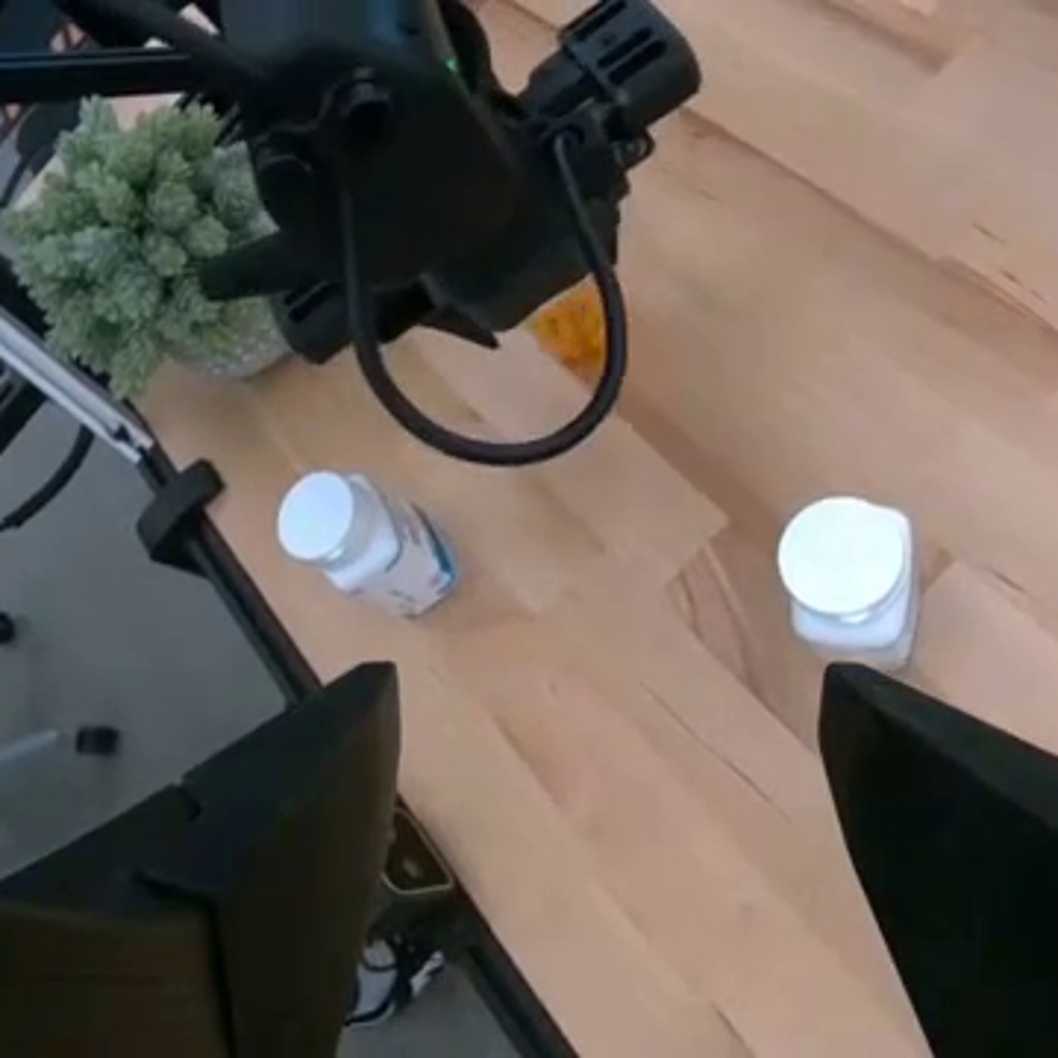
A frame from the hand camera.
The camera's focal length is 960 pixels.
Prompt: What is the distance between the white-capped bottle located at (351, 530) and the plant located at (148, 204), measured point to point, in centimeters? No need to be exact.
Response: 20 centimeters

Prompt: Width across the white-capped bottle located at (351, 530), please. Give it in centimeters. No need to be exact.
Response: 4 centimeters

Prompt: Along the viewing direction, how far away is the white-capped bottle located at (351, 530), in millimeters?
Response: 398 millimeters

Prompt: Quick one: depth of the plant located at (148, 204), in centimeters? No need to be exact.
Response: 46 centimeters

